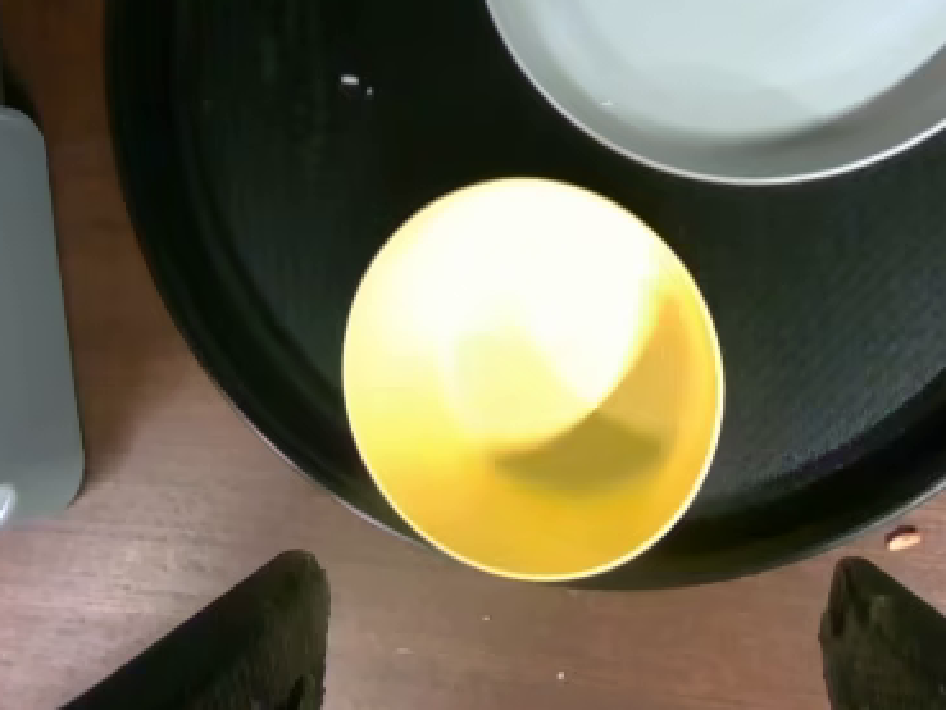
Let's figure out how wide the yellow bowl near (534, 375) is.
120 millimetres
